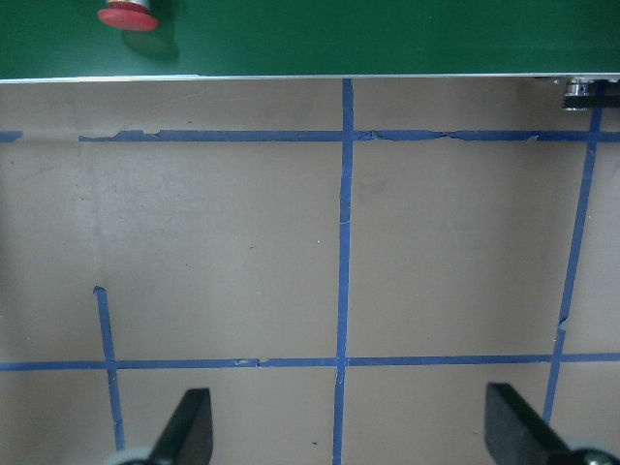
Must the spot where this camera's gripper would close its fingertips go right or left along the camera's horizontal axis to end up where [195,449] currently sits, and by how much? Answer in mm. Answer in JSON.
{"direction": "left", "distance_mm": 44}

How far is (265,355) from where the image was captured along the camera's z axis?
1.580ft

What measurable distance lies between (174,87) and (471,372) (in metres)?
0.422

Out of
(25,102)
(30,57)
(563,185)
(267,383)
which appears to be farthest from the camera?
(267,383)

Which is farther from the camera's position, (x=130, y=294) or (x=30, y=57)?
(x=130, y=294)

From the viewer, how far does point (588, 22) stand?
338 mm

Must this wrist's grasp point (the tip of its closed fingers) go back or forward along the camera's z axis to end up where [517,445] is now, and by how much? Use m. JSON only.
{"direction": "back", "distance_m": 0.039}

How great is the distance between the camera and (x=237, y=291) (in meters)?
0.461

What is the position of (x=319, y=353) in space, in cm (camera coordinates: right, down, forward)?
(0.8, 12.9, 48.3)

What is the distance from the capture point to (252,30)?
1.090ft

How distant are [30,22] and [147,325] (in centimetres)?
29.0

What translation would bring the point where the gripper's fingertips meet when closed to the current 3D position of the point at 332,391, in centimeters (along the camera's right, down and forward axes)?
(1.1, 11.8, 33.6)

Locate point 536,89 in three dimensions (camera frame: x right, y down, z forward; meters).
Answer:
(0.208, -0.133, 0.418)

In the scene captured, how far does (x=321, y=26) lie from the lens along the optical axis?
0.333 meters

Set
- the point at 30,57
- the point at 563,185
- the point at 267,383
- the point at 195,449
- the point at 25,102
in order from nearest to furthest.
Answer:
the point at 195,449, the point at 30,57, the point at 25,102, the point at 563,185, the point at 267,383

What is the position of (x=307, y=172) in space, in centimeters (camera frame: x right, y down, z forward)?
(-0.4, -5.7, 43.2)

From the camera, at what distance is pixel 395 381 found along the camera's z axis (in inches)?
19.49

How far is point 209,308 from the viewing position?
1.526 feet

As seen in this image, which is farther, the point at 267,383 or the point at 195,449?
the point at 267,383

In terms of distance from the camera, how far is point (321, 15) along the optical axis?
33.1 cm

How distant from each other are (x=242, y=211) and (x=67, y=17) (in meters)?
0.209

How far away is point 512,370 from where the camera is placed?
49.6 centimetres

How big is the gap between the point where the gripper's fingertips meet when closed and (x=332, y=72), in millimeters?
252

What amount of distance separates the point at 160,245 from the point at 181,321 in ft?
0.274

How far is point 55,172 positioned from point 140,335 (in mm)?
182

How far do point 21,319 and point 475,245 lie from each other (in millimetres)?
470
